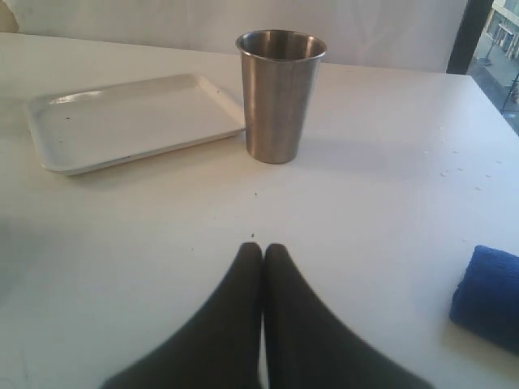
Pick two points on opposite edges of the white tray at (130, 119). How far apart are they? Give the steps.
Actual span: about 24.9 cm
Opposite edges: (33, 139), (237, 105)
Span in pixels = sqrt((237 - 33)^2 + (139 - 105)^2) = 207 px
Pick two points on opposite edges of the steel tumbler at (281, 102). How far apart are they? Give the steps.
Actual span: about 14.2 cm
Opposite edges: (281, 30), (281, 163)
Span in pixels = 163 - 30 = 133 px
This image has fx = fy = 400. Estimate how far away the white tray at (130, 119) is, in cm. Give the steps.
Depth = focal length * actual span / span in pixels = 400 * 24.9 / 207 = 48.1 cm
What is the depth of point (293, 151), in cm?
45.5
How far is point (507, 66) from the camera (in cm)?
252.7
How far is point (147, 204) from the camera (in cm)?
39.1
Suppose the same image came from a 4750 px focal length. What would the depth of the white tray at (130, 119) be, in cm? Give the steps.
Depth = focal length * actual span / span in pixels = 4750 * 24.9 / 207 = 571.4 cm
